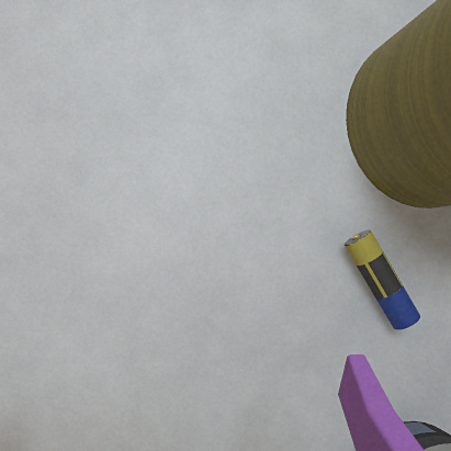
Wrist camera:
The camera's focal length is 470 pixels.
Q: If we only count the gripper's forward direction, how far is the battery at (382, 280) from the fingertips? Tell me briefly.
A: Around 0.089 metres forward.
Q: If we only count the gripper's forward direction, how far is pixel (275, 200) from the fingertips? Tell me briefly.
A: Around 0.116 metres forward.
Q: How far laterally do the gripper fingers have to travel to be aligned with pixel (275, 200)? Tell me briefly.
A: Approximately 0.047 metres right.
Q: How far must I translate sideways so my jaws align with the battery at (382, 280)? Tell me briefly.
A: Just about 0.097 metres right.
